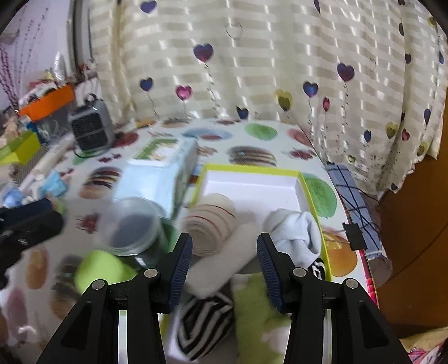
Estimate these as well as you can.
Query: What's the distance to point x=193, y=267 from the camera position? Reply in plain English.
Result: The distance between the lens and point x=193, y=267 is 14.9 cm.
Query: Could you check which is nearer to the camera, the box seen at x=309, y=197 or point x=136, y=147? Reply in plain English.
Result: Comparing the box seen at x=309, y=197 with point x=136, y=147, the nearer to the camera is the box seen at x=309, y=197.
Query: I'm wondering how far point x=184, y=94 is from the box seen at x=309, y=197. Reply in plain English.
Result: The distance of the box seen at x=309, y=197 from point x=184, y=94 is about 46.8 cm.
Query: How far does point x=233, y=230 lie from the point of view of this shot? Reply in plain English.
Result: Point x=233, y=230 is at a depth of 18.3 cm.
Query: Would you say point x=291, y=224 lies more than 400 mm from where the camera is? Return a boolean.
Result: false
